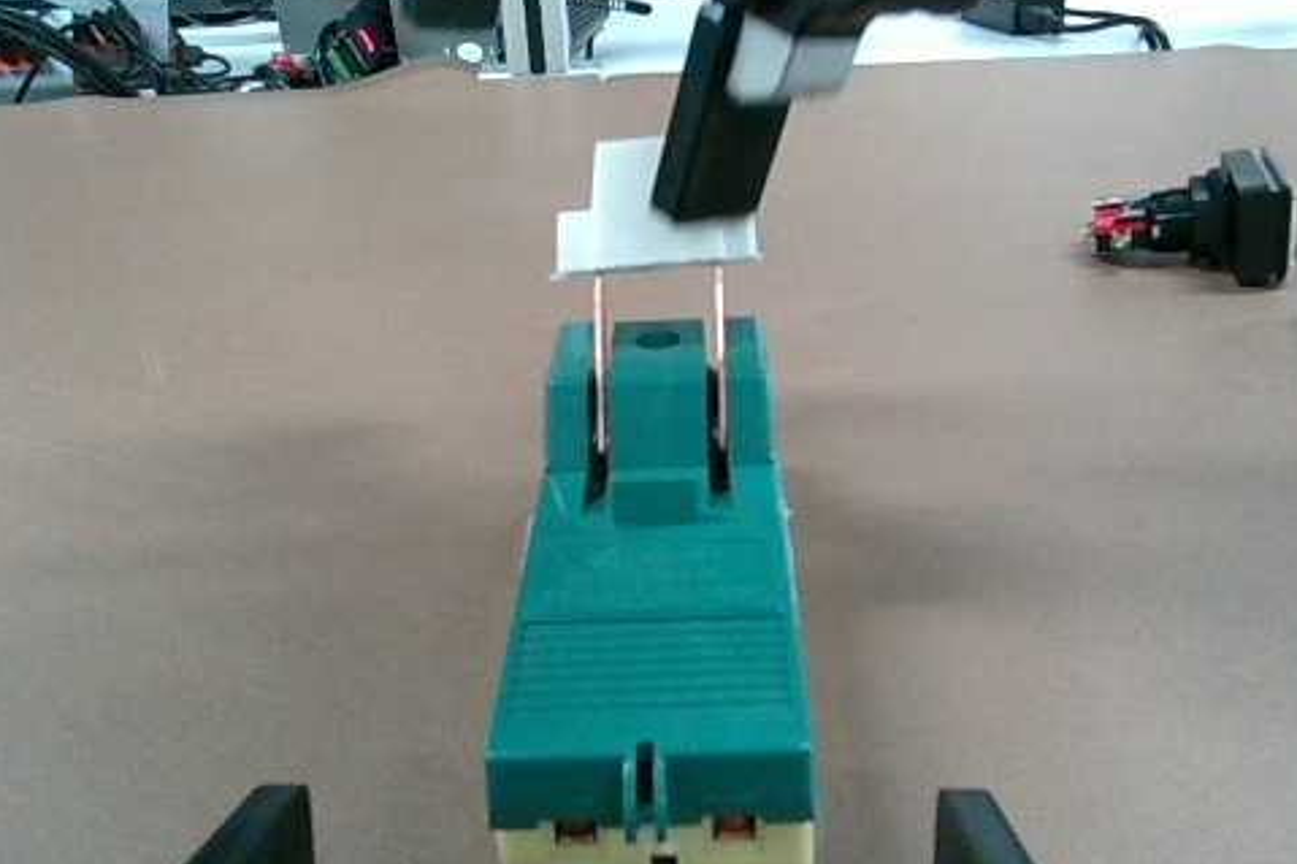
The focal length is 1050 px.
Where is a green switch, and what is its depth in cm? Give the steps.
Pixel: (656, 656)
Opposite edges: (515, 601), (793, 582)
Size in pixels = sqrt((793 - 515)^2 + (601 - 582)^2) = 279 px
Real size: about 4.3 cm
Depth = focal length * real size / size in pixels = 1050 * 4.3 / 279 = 16.2 cm
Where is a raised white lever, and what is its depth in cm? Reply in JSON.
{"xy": [659, 220], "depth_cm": 19.9}
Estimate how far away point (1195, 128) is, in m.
0.521
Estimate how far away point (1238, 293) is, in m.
0.339
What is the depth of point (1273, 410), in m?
0.269
